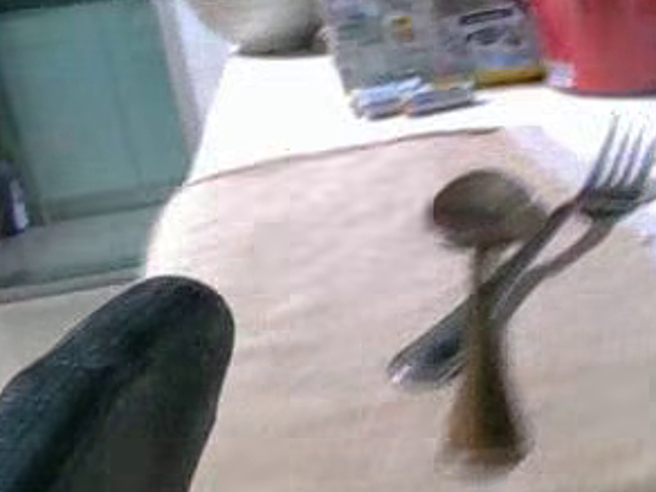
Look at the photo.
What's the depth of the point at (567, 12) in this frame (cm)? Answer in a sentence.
The scene depth at the point at (567, 12) is 47.4 cm.
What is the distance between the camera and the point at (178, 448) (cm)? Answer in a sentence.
The point at (178, 448) lies at roughly 9.0 cm from the camera.
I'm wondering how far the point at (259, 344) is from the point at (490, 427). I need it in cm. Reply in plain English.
Straight-line distance, the point at (490, 427) to the point at (259, 344): 8.7 cm.
